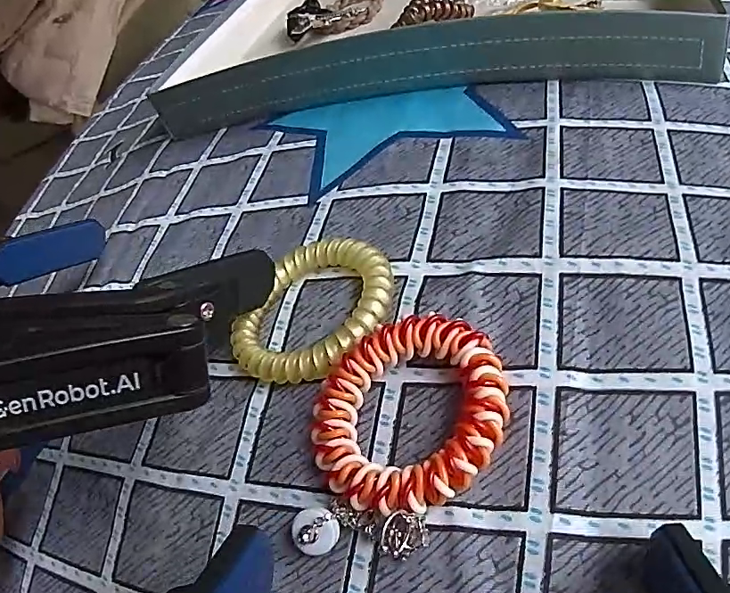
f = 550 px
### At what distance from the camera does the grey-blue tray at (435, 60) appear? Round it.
About 9 inches

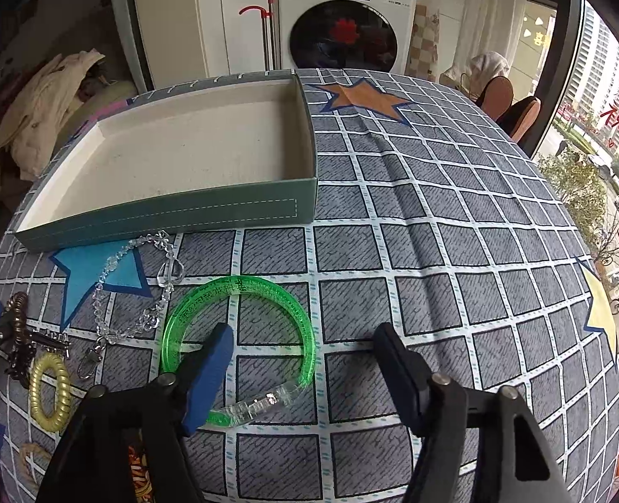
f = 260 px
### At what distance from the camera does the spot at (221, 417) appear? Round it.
About 4 inches

